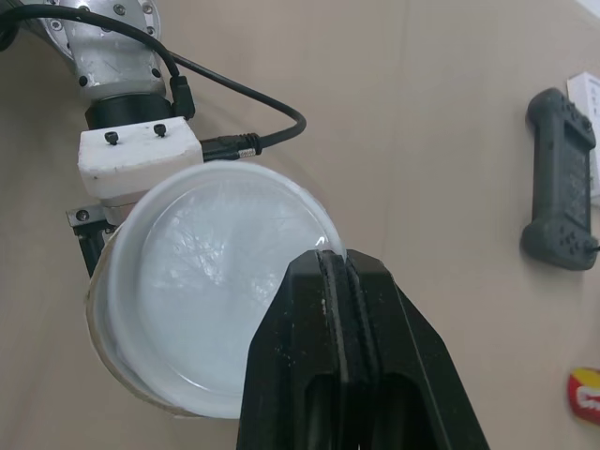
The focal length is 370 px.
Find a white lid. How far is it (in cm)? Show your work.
Pixel: (207, 246)
Edges: (142, 379), (277, 173)
Size in pixels = sqrt((277 - 142)^2 + (379 - 173)^2) = 246 px
Actual size ≈ 6.9 cm
Distance = focal length * actual size / size in pixels = 370 * 6.9 / 246 = 10.4 cm
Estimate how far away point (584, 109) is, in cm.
50.2
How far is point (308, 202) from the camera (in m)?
0.109
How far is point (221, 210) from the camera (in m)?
0.111
